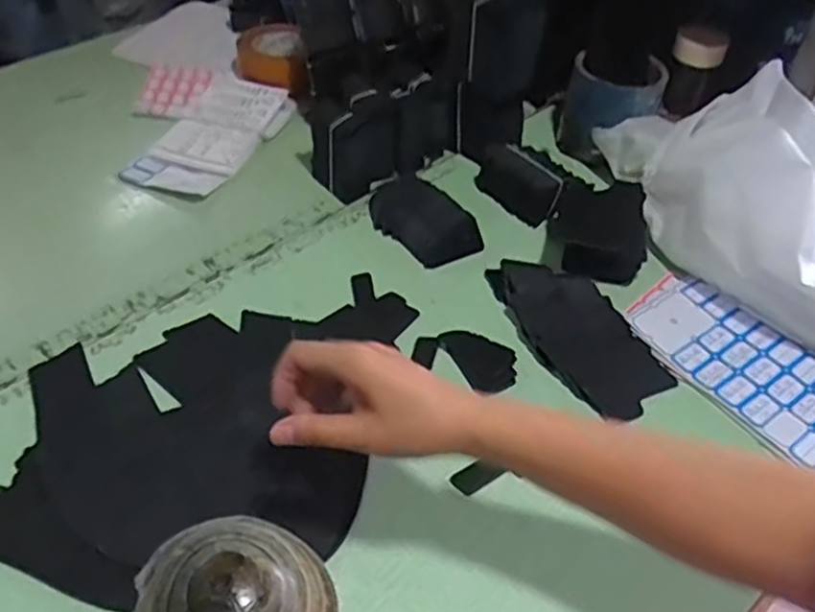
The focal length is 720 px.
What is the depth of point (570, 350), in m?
0.660
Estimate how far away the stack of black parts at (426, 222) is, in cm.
77.1
